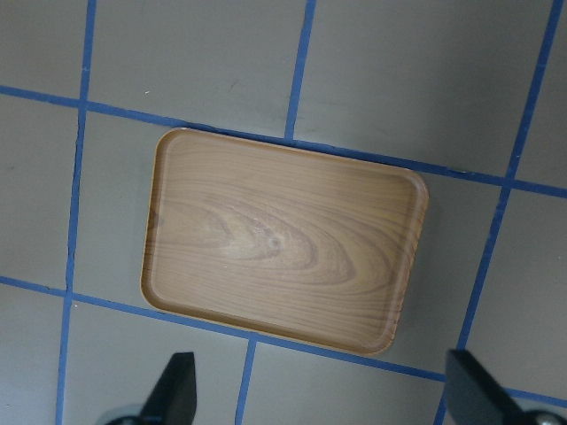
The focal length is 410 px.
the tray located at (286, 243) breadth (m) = 0.308
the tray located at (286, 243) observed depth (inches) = 18.7
